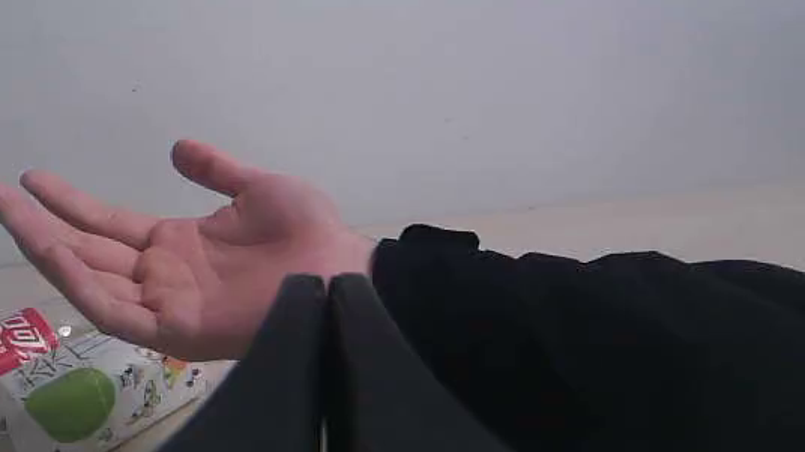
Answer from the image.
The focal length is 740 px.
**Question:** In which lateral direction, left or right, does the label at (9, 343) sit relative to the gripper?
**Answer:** Left

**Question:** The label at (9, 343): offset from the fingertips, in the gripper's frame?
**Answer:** 203 mm left, 232 mm down and 309 mm forward

